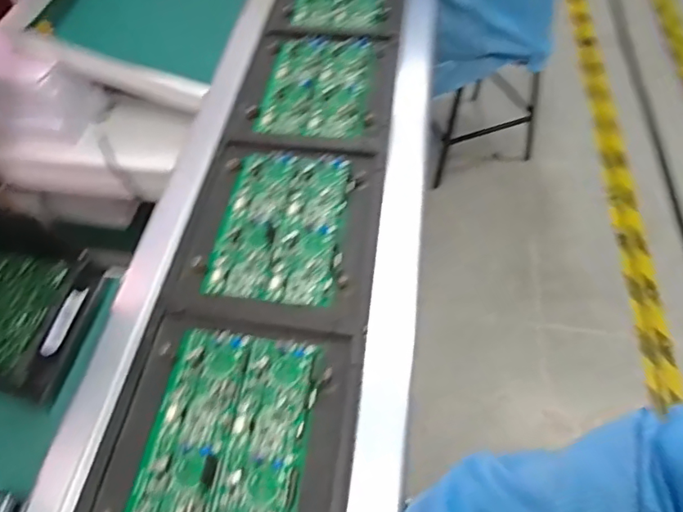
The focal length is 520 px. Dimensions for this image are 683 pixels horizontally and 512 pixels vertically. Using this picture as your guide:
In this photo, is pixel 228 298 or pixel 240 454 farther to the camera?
pixel 228 298

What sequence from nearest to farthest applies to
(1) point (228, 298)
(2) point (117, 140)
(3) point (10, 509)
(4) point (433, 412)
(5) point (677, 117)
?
(3) point (10, 509) → (1) point (228, 298) → (2) point (117, 140) → (4) point (433, 412) → (5) point (677, 117)

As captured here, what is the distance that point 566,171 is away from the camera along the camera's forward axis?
1.619 m

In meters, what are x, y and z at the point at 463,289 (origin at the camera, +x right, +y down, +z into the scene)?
(0.340, 0.095, 1.509)

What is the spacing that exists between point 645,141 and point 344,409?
1624 mm

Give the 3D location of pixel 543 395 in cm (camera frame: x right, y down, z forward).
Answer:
(48.2, 33.6, 130.6)

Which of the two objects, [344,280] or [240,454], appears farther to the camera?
[344,280]

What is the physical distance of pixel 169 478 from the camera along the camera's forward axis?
0.466 meters

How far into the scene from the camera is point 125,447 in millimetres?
478

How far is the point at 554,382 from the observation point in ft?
4.307

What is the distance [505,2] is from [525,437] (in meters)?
1.007

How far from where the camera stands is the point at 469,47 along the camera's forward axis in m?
1.273

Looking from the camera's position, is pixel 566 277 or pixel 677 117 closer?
pixel 566 277

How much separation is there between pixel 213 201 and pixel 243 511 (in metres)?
0.364

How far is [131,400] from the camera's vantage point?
501 millimetres

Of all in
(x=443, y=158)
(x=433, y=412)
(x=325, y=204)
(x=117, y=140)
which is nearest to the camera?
(x=325, y=204)

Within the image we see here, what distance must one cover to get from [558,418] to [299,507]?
3.309ft

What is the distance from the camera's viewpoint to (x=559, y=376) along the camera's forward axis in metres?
1.315

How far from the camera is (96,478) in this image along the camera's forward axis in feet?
1.513

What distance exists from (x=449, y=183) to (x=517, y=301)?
0.392m

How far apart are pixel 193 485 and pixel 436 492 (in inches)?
8.61

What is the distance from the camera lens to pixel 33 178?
0.906 meters

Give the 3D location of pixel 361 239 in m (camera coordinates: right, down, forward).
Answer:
(0.021, -0.021, 0.612)
